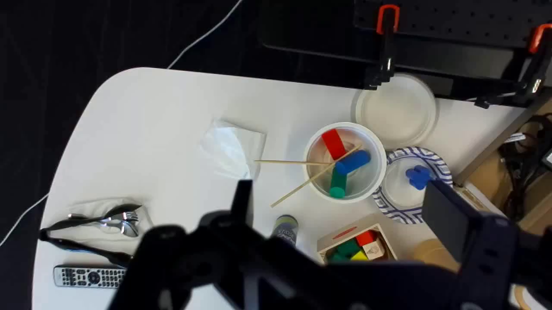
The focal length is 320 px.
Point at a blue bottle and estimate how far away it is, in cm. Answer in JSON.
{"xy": [286, 230], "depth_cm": 61.5}
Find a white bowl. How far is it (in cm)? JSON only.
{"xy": [364, 181], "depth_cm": 60.7}
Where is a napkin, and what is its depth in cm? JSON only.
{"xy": [234, 148], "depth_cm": 64.7}
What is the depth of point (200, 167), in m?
0.681
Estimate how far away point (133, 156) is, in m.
0.694
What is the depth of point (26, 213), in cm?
153.2
